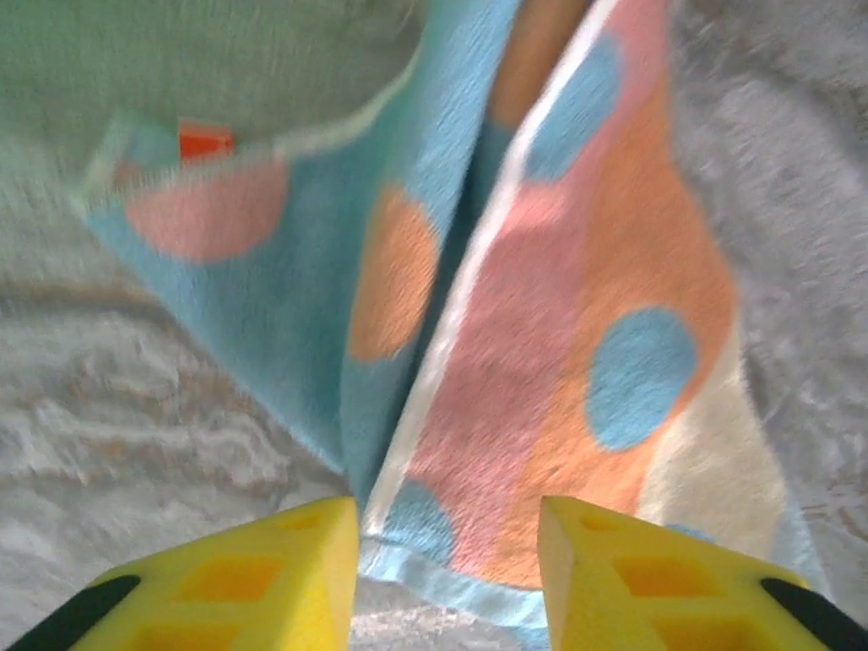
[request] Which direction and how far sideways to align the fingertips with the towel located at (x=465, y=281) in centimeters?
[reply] 0.4 cm right
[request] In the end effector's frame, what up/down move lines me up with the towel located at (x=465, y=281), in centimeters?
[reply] 2.3 cm up
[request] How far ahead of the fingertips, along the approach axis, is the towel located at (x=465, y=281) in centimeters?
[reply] 6.0 cm
